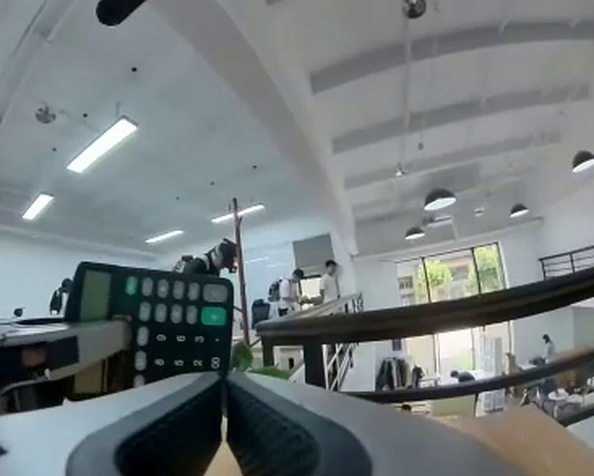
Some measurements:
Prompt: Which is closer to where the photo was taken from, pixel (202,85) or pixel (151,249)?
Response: pixel (202,85)

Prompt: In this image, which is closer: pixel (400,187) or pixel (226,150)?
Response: pixel (226,150)

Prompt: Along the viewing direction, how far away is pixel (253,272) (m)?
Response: 6.35 m

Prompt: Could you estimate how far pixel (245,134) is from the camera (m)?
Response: 4.01 m

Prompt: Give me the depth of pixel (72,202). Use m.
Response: 4.22 m

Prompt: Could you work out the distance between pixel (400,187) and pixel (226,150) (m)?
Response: 4.48 m

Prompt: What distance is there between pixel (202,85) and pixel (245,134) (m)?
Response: 1.30 m

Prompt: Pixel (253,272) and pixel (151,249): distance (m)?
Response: 3.15 m

